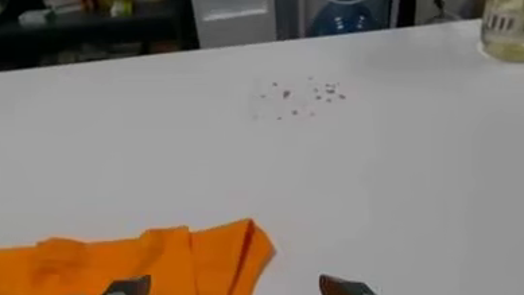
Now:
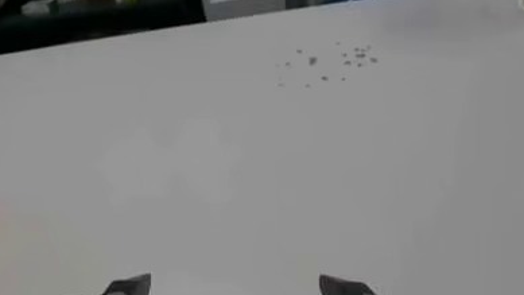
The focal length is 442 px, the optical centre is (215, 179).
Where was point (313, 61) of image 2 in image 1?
[287, 94]
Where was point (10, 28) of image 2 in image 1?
[6, 37]
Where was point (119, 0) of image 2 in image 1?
[114, 14]
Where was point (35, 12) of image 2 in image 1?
[32, 23]
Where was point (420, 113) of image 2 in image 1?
[380, 151]
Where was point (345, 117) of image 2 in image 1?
[312, 152]
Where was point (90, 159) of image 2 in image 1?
[75, 182]
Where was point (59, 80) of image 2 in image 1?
[50, 101]
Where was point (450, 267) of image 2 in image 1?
out of view
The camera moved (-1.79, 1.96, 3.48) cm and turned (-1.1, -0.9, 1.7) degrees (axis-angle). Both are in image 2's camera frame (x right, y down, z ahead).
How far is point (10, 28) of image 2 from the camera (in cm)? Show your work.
Match in image 1: (6, 37)
Lens distortion: small
Without the rotation = (6, 37) rotated by (1.1, 0.9, -1.7) degrees = (9, 35)
Disparity in y = 35 - 28 = 7 px, too small to triangulate
Depth by eye ≈ 181.9 cm
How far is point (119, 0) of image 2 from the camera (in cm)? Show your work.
Match in image 1: (114, 14)
Lens distortion: small
Without the rotation = (114, 14) rotated by (1.1, 0.9, -1.7) degrees = (116, 8)
Disparity in y = 8 - 0 = 8 px, too small to triangulate
Depth by eye ≈ 172.4 cm
